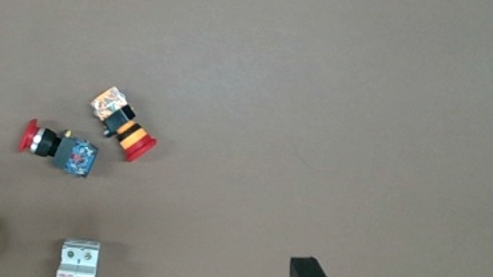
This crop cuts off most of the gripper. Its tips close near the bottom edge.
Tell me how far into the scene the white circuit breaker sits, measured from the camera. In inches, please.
20.4 inches
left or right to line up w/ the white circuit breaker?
Left
